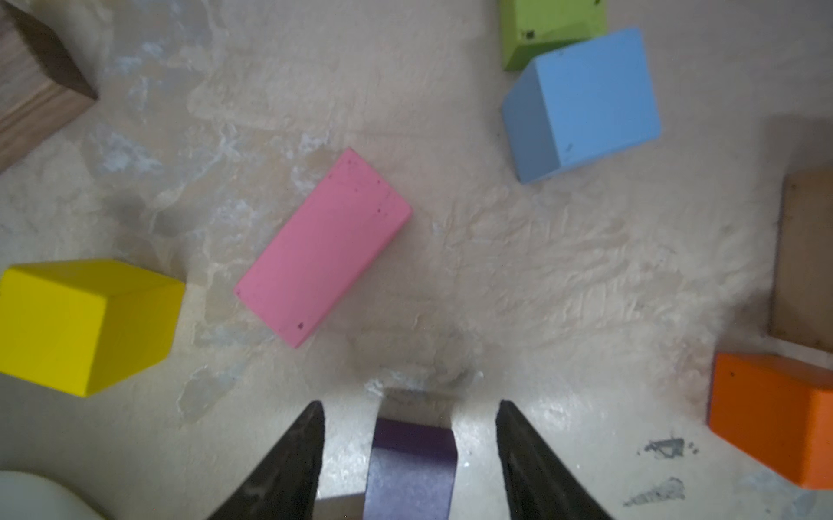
Input: Printing this photo line by line beginning at the top, would the pink bar start printing earlier than the blue block at (579, 103)? Answer in JSON.
Output: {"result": "no"}
Input: If this photo were flipped upside down, would the blue block at (579, 103) appear below the pink bar? Answer in JSON.
Output: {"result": "yes"}
Input: Excluding the object nearer the right edge of the view, which one remains, the yellow cube at (88, 315) or the pink bar? Answer in JSON.
Output: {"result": "the yellow cube"}
Input: Does nudging the pink bar on its right side, as the camera sees it, move it farther or closer, relative to the blue block at (579, 103)? Answer in JSON.
Output: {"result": "farther"}
Input: Were the blue block at (579, 103) and the yellow cube at (88, 315) swapped, would the camera then see the yellow cube at (88, 315) to the right or left of the blue block at (579, 103)? Answer in JSON.
Output: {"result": "right"}
